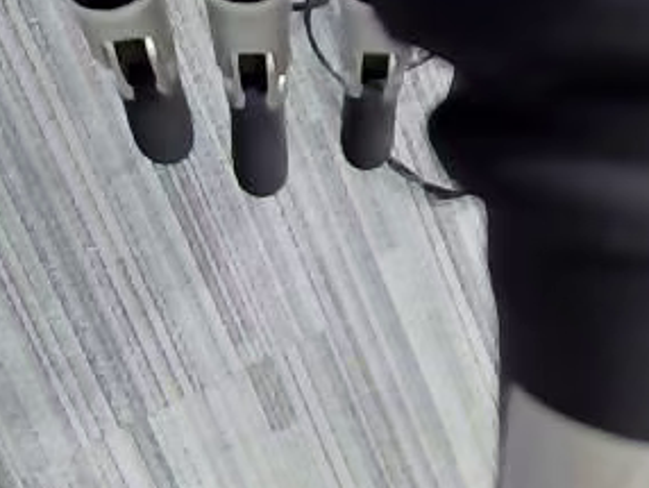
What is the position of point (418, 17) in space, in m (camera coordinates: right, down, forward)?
(0.009, -0.021, 0.065)

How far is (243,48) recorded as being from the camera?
5.72 inches

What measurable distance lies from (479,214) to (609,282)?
2.275 ft

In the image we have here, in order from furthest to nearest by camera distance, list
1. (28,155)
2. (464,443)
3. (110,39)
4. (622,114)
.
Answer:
(464,443)
(28,155)
(110,39)
(622,114)

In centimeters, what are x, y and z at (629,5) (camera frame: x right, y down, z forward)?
(2.3, -1.8, 5.1)

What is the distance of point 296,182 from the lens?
65.3 cm

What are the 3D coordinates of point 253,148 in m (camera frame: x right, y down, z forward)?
(-0.018, -0.024, 0.173)

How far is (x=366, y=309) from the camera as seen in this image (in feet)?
2.215

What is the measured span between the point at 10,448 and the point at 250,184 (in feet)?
1.564

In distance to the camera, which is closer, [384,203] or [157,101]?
[157,101]

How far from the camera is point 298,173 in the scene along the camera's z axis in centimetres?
65.3

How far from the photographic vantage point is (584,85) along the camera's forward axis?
0.055m

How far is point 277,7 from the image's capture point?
0.139 meters

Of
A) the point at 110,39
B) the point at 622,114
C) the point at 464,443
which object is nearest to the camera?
the point at 622,114

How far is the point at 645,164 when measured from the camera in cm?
5.4

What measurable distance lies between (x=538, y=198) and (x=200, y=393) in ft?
1.922

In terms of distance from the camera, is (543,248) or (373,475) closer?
(543,248)

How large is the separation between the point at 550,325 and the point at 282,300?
58.6 cm

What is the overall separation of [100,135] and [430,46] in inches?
22.24

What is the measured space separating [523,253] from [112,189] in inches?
22.32

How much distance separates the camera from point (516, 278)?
6.5 cm

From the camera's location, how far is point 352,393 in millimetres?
666

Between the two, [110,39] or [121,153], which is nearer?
[110,39]
